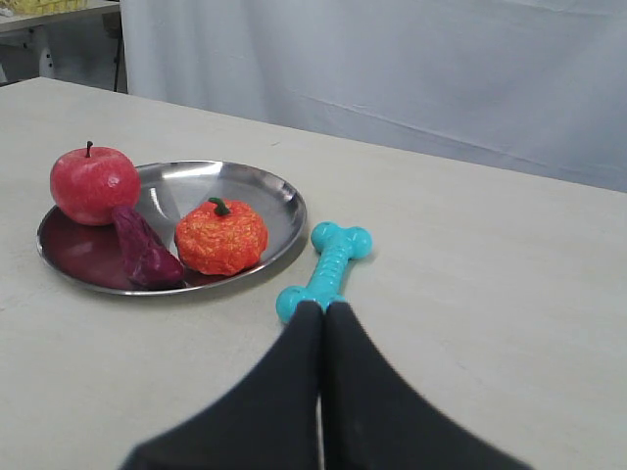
Imagine wiping the image blank with a sideways stroke beginning at the left border. Does the silver plate located at [83, 254] vanish ahead of the centre point? Yes
If the centre marker had to be moved to sit on the red apple, should the marker go left or right? Left
Sorting the image centre and the red apple by x ascending, which comes first, the centre or the object? The object
